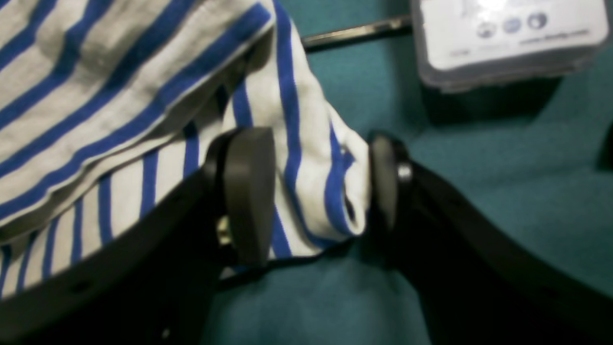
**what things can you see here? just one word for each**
cloth, box, rod, gripper

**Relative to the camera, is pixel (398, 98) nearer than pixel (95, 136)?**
Yes

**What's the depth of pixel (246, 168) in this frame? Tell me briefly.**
The image puts pixel (246, 168) at a depth of 8.1 cm.

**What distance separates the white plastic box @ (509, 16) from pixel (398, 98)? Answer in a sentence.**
The Euclidean distance from the white plastic box @ (509, 16) to pixel (398, 98) measures 3.9 cm.

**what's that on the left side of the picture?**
blue and white striped cloth

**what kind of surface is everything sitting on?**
it's all on a plain dark teal surface.

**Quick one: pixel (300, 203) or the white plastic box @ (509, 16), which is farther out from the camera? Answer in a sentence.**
Between the white plastic box @ (509, 16) and pixel (300, 203), the one lying at greater depth is pixel (300, 203).

